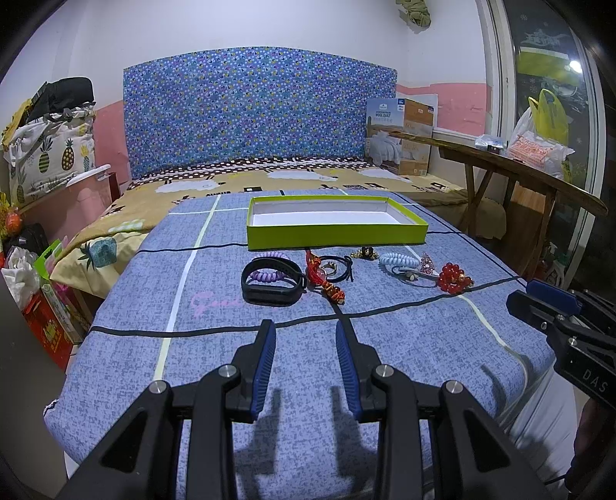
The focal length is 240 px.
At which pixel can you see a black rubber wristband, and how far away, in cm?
[269,290], 22.1 cm

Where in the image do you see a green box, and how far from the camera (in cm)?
(335, 234), 32.2 cm

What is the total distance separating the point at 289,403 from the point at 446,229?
1.456 ft

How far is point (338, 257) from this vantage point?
0.29m

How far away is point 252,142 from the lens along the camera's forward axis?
4.521 feet

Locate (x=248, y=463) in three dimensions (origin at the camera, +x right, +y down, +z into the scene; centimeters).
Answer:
(-3.2, 11.4, 9.7)

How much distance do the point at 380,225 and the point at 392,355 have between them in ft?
0.67

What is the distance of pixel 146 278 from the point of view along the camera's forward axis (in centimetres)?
24.4

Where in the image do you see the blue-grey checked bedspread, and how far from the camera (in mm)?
[385, 346], 179 mm

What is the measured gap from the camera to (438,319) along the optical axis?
0.20 meters

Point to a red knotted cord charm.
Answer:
(321, 281)

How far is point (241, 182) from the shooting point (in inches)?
38.85

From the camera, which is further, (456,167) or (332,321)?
(456,167)

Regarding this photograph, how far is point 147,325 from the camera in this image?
0.18m

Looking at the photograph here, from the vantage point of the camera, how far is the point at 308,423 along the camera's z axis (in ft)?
0.41

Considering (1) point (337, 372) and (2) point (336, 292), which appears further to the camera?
(2) point (336, 292)

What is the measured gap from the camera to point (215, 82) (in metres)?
1.08

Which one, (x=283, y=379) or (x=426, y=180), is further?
(x=426, y=180)

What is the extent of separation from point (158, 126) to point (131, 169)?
34.0cm

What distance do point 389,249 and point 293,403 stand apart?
0.857 ft

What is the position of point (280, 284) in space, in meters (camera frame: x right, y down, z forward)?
(-0.026, 0.021, 0.255)
